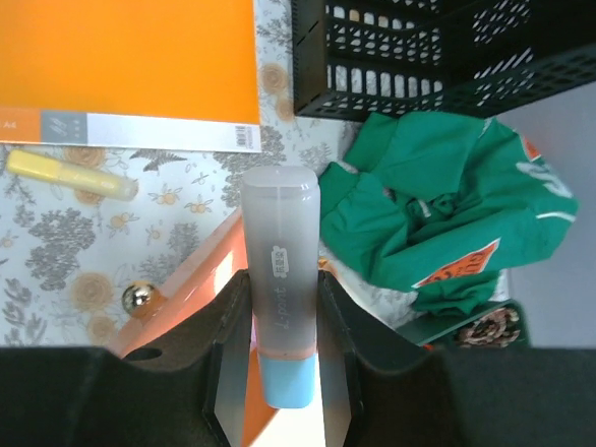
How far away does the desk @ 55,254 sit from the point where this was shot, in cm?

Roughly 39.9cm

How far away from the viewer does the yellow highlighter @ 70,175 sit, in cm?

Roughly 39.3cm

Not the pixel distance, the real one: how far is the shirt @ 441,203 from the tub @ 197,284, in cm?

Roughly 40.5cm

